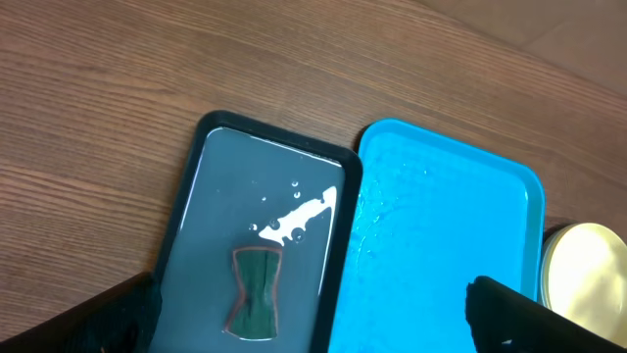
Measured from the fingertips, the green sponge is 26 cm away.
